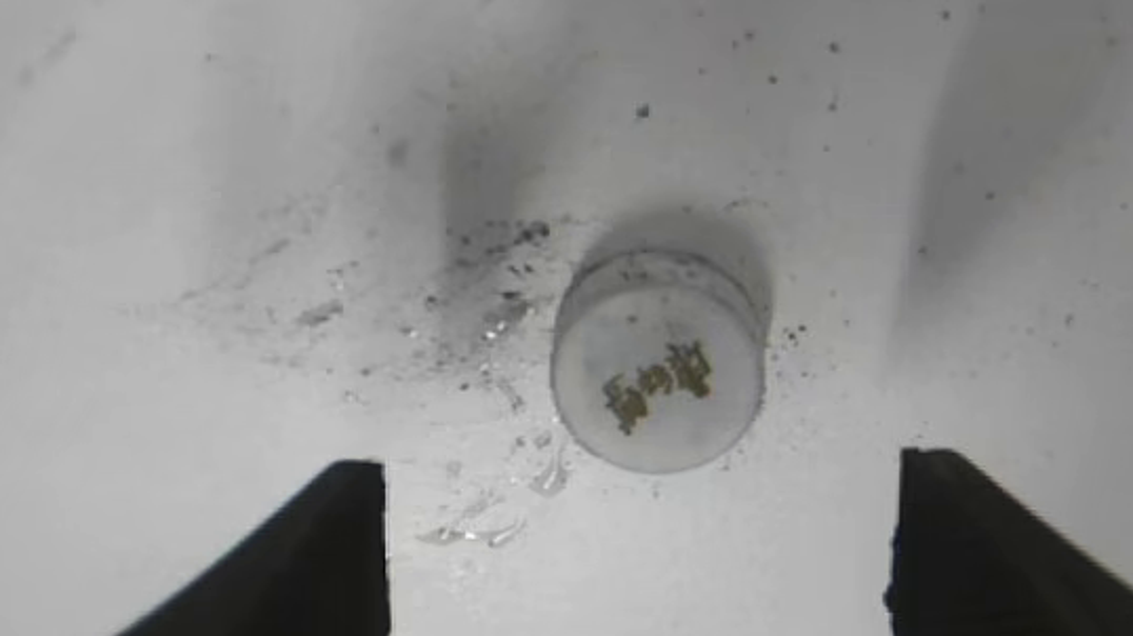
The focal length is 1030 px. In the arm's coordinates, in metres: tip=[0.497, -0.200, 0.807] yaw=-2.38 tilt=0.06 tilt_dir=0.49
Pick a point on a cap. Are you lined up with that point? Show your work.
Cap: at (660, 365)
Where the gripper would land: (651, 436)
Error right in the picture ≈ 0.001 m
Error up in the picture ≈ 0.011 m
Picture right, in the arm's axes = (cos(yaw), sin(yaw)) = (cos(-2.38), sin(-2.38)) = (-0.724, -0.690)
Picture up, in the arm's axes = (-sin(yaw), cos(yaw)) = (0.690, -0.724)
Move = error right × picture right + error up × picture up = 0.001 × (-0.724, -0.690) + 0.011 × (0.690, -0.724) = (0.007, -0.009) m
Goal = tip + move = (0.497, -0.200) + (0.007, -0.009) = (0.504, -0.209) m
Distance to move = √(0.007² + (-0.009)²) = 0.011 m
Lined up (within 0.02 m)? 0.011 < 0.02, so yes
